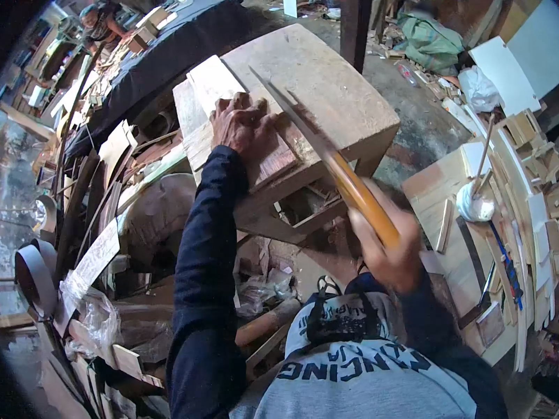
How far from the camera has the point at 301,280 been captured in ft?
4.067

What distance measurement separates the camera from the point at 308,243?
130.8 cm

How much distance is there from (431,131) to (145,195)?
77.44 inches

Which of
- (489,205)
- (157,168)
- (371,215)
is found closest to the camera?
(371,215)

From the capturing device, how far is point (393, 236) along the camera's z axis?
205 millimetres

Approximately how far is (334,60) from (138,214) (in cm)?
124.2

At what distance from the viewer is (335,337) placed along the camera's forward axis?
14.49 inches

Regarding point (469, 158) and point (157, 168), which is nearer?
point (469, 158)

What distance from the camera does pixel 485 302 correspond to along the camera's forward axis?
0.291 m

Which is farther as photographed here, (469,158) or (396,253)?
(469,158)

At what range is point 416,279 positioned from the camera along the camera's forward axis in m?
0.213

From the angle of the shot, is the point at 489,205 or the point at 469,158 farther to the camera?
the point at 469,158

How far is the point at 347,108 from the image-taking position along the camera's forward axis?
0.354 metres

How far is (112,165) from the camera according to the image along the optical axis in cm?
73.7

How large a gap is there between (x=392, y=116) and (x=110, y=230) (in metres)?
0.845

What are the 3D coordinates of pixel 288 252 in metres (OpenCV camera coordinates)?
(0.052, 0.266, 1.323)

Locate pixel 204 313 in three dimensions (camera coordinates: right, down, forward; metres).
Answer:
(-0.104, 0.137, 0.252)

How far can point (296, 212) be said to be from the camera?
52.89 inches

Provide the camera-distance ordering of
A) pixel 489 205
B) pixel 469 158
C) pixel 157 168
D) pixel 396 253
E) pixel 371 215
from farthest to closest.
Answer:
pixel 157 168, pixel 469 158, pixel 489 205, pixel 371 215, pixel 396 253

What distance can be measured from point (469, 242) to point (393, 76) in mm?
1656

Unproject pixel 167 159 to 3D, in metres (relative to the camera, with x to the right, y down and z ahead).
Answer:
(-0.744, -0.326, 1.248)

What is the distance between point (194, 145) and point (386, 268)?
375 mm

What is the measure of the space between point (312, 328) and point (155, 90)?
6.067 feet
